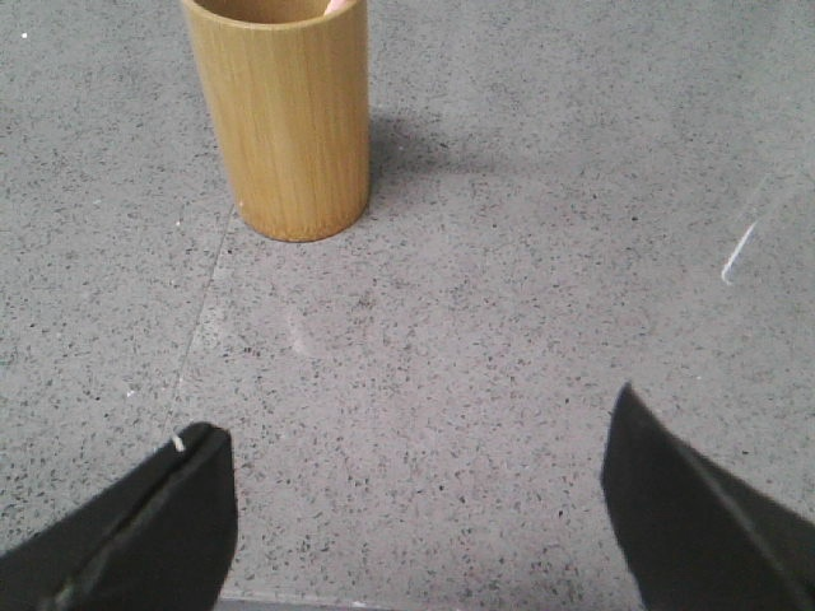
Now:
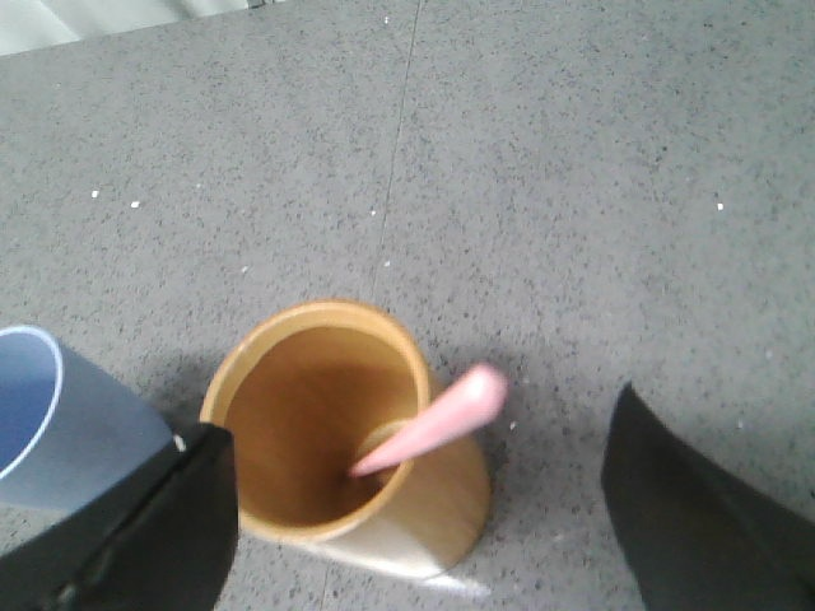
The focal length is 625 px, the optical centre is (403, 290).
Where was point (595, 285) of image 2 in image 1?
[455, 83]
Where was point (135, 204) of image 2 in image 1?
out of view
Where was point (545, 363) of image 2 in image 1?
[415, 123]
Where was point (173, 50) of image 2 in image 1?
out of view
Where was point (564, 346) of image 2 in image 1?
[430, 115]
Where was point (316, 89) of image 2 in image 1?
out of view
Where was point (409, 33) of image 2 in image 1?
out of view
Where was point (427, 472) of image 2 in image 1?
[358, 20]
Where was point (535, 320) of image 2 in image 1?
[409, 99]
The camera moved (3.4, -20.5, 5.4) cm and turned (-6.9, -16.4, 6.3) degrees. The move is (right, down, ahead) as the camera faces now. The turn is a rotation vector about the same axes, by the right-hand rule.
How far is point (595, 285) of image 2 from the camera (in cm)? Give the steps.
Match in image 1: (455, 83)
Lens distortion: small
Without the rotation = (455, 83) rotated by (6.9, 16.4, -6.3) degrees = (621, -37)
Parallax in y = -37 - 285 = -322 px
Pixels from centre = -37 - 290 = -327 px
Depth = (focal length · move down - pixels from centre · move ahead) / parallax = (625 · (-20.5) - (-327) · 5.4) / (-322) = (-12812.5 - (-1765.8)) / (-322) = -11046.7 / (-322) = 34.3 cm
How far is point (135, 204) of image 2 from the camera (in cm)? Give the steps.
Match in image 1: out of view, so can't triangulate
Depth ≈ 48.6 cm
